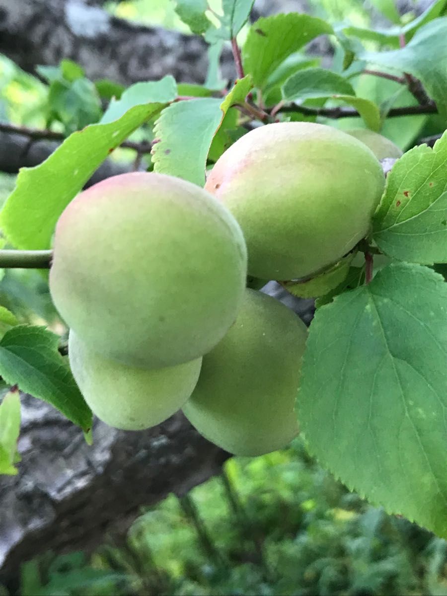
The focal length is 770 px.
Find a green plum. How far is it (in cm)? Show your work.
Location: (148, 268)
Edges: (62, 213), (232, 322)
Apparent size = √((232 - 62)² + (322 - 213)²) = 202 px
Physical size ≈ 3.7 cm
Depth = focal length × physical size / apparent size = 770 × 3.7 / 202 = 14.1 cm
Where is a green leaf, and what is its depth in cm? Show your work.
Location: (191, 133)
Edges: (159, 173), (246, 76)
Apparent size = √((246 - 159)² + (173 - 76)²) = 130 px
Physical size ≈ 3.2 cm
Depth = focal length × physical size / apparent size = 770 × 3.2 / 130 = 19.0 cm
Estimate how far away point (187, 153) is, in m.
0.183
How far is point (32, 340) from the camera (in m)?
0.189
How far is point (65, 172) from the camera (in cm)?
18.1
